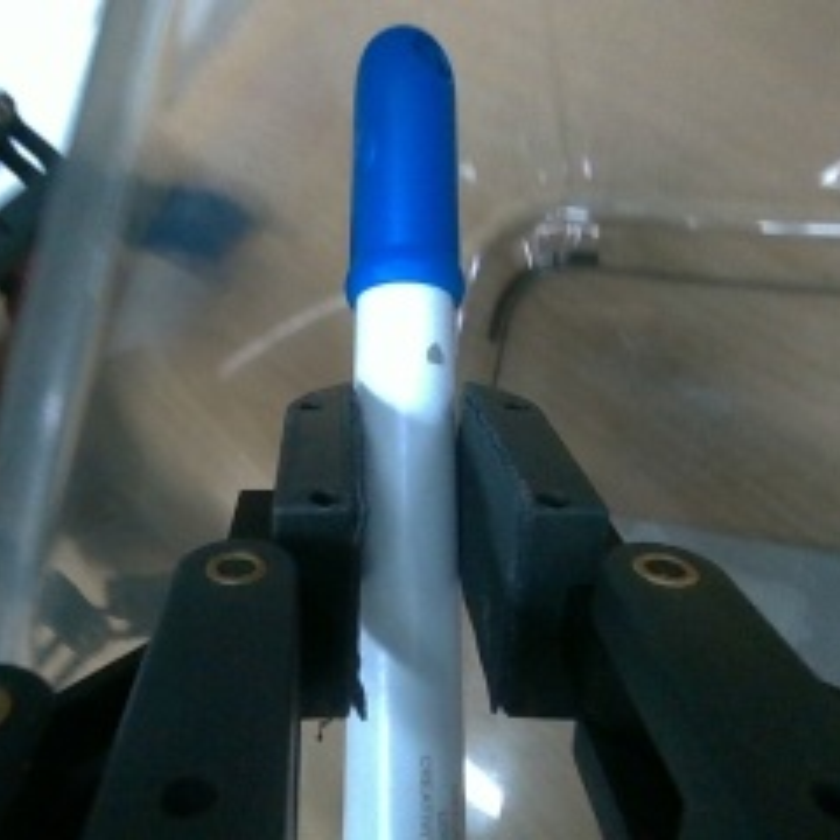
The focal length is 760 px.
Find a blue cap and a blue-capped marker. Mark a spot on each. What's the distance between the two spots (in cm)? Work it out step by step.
Blue cap: at (407, 239), depth ≈ 11.4 cm
Blue-capped marker: at (400, 778), depth ≈ 8.5 cm
Difference across the image ≈ 6.7 cm
Depth difference = 11.4 − 8.5 = 2.9 cm
Total distance = √(difference across the image² + depth difference²) = √(6.7² + 2.9²) = 7.3 cm
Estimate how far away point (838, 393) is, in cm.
17.1
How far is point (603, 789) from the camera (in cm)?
6.9
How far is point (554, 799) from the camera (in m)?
0.179
